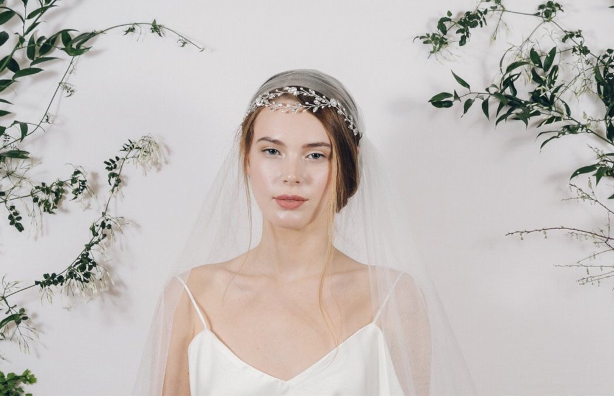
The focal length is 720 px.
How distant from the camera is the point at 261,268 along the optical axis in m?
1.99

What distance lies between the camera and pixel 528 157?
2.63 metres

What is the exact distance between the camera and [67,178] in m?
2.65

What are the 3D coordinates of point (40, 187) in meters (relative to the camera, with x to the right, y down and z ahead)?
(-0.97, -0.04, 2.62)

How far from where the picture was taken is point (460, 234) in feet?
8.63

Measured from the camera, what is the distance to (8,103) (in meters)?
2.63

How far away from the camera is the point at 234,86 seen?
263 cm

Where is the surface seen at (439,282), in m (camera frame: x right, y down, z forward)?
(0.48, 0.31, 2.63)

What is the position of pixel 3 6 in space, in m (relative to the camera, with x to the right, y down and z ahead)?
(-1.10, -0.69, 2.61)

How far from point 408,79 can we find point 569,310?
103 cm

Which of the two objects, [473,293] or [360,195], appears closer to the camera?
[360,195]

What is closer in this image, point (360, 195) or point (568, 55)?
point (360, 195)

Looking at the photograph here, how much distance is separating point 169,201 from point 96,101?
0.46 meters

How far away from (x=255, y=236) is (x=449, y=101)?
0.88m

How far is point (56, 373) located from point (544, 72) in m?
2.10

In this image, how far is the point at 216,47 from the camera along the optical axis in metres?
2.65

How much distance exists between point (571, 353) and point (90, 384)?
5.80 feet

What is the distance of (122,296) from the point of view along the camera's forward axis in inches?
105

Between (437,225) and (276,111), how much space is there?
103cm

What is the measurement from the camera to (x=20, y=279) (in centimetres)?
265
